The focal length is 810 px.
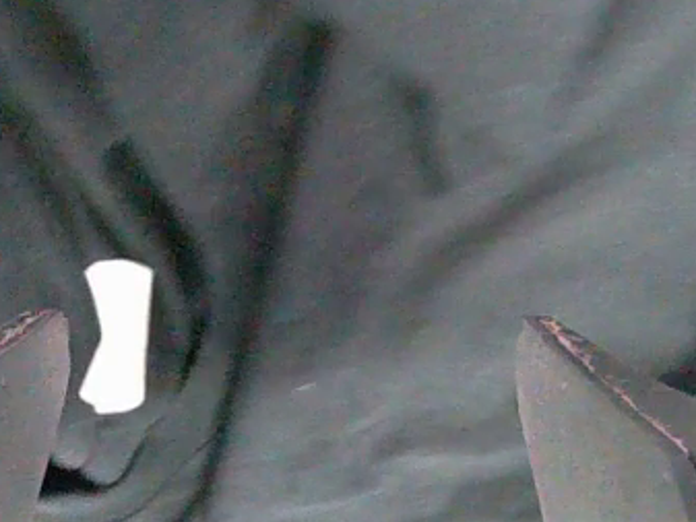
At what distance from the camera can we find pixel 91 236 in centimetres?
19.4

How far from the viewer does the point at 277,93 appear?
0.595 ft

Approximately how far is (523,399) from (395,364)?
92 millimetres

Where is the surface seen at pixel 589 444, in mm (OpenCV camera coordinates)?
(32, 24, 109)

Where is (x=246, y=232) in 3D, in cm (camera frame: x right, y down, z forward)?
(-2.5, -0.7, 20.3)

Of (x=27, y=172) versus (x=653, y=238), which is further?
(x=653, y=238)

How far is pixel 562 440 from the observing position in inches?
4.78

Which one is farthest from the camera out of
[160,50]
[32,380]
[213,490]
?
[213,490]

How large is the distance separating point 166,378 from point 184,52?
98 millimetres

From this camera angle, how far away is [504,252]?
216mm

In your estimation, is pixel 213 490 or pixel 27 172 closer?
pixel 27 172

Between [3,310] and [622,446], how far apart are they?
0.512 feet

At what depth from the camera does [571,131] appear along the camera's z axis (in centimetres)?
19.7

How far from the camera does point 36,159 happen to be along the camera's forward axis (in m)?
0.179

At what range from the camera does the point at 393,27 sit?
0.578 feet

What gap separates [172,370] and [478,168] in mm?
101

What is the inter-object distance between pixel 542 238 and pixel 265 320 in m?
0.077

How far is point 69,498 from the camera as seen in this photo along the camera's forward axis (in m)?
0.250

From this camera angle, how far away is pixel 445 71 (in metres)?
0.184

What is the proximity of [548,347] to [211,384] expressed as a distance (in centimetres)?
12.8

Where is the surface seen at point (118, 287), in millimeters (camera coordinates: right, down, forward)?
(-58, 7, 205)

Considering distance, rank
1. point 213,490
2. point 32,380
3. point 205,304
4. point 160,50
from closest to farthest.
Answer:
point 32,380 → point 160,50 → point 205,304 → point 213,490

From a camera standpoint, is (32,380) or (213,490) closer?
(32,380)
